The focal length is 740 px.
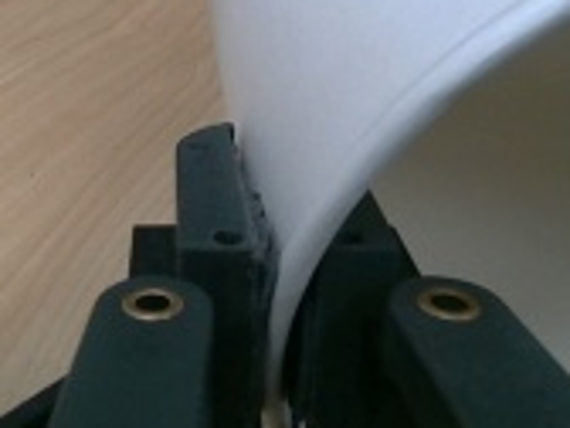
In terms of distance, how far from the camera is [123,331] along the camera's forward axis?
0.068 meters

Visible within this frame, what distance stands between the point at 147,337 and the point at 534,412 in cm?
3.3

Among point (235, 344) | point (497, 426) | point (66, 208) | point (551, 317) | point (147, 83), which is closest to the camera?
point (497, 426)

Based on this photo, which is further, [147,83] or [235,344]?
[147,83]

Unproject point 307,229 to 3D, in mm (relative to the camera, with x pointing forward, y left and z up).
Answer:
(78, -2, -1)

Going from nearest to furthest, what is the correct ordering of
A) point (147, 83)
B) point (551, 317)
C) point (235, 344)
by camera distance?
point (235, 344) < point (551, 317) < point (147, 83)

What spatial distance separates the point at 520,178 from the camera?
175 millimetres

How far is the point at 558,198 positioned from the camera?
17.3 cm

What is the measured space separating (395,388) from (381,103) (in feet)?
0.095

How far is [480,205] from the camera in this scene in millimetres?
177

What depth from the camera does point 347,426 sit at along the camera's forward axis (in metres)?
0.087

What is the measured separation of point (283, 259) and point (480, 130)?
0.360ft

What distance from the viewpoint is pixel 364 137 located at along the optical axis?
0.239 ft

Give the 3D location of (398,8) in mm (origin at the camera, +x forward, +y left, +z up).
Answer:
(79, -12, 22)

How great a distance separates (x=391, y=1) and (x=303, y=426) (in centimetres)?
4.9

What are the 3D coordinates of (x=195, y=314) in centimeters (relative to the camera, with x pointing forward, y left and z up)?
(7.2, 0.9, -1.0)

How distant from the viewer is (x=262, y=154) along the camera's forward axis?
0.095m

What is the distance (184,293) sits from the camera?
0.245 feet

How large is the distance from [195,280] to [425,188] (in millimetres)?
109

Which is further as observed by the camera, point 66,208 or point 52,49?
point 52,49

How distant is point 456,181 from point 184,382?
0.127 meters

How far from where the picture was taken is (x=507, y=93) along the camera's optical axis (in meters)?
0.176

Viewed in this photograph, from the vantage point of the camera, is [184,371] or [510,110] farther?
[510,110]
